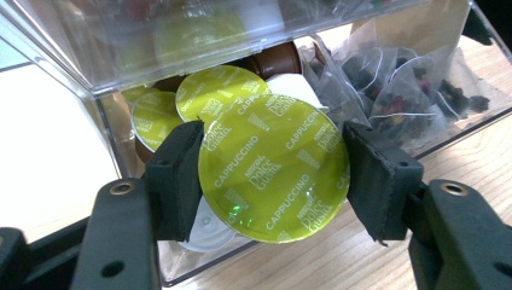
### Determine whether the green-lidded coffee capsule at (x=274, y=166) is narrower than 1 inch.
No

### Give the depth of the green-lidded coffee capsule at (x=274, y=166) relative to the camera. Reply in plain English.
The depth is 3.2 inches.

